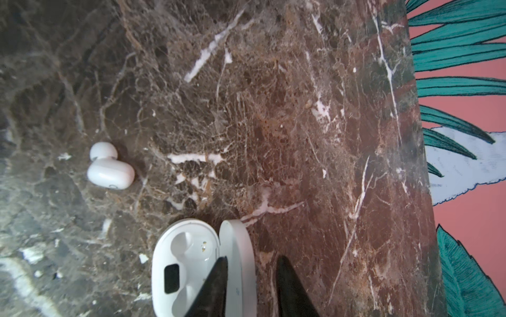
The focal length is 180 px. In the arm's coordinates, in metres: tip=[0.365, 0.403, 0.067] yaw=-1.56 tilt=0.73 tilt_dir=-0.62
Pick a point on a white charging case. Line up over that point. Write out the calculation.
White charging case: pixel (186, 263)
Where the gripper would land: (249, 266)
Offset right in the image ~ -0.027 m
Offset up in the image ~ -0.004 m
Image right, in the arm's axes = (cos(yaw), sin(yaw)) = (cos(-1.56), sin(-1.56)) = (0.011, -1.000)
Image up, in the arm's axes = (-sin(yaw), cos(yaw)) = (1.000, 0.011)
Move = offset right * image right + offset up * image up = -0.027 * (0.011, -1.000) + (-0.004) * (1.000, 0.011) = (-0.004, 0.027) m
Goal = tip + move = (0.365, 0.403) + (-0.004, 0.027) = (0.361, 0.430) m
Distance to move = sqrt((-0.004)**2 + 0.027**2) = 0.027 m
Lined up before moving (within 0.02 m)? 0.027 >= 0.02, so no
